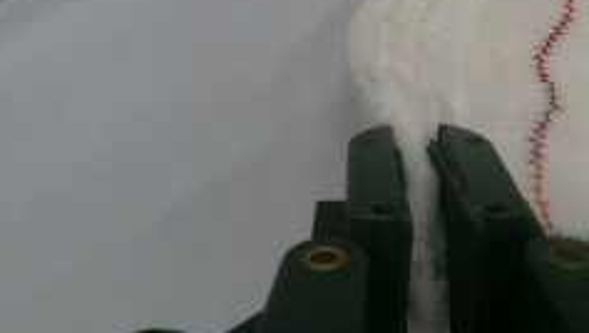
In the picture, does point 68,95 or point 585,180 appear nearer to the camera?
point 585,180

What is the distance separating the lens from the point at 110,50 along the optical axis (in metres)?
0.153

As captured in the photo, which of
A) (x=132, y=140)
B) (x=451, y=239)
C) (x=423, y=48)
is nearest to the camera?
(x=451, y=239)

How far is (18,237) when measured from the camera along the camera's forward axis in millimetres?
135

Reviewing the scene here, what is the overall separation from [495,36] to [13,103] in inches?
4.85

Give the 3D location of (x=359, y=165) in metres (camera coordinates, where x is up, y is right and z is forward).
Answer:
(0.000, 0.011, 0.088)

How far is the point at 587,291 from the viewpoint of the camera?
59 millimetres

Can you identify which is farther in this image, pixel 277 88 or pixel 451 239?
pixel 277 88

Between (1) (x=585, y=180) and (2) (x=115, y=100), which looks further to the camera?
(2) (x=115, y=100)

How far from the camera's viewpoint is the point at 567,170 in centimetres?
10.1

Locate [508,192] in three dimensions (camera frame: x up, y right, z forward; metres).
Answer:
(-0.004, 0.032, 0.077)

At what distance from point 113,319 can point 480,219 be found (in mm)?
89

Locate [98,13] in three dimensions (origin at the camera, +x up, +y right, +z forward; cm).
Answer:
(4.3, -5.5, 15.8)

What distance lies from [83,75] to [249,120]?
0.153 ft

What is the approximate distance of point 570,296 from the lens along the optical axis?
59 mm

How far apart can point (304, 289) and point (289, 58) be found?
3.70 inches

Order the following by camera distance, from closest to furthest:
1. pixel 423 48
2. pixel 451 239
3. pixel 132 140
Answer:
pixel 451 239 < pixel 423 48 < pixel 132 140

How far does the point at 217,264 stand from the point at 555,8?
0.103 meters

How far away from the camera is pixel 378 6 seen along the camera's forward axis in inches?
5.25

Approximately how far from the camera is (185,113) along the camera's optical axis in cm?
14.4

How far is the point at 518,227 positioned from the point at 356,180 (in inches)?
1.00

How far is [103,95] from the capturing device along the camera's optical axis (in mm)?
147

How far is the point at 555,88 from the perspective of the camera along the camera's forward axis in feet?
0.367
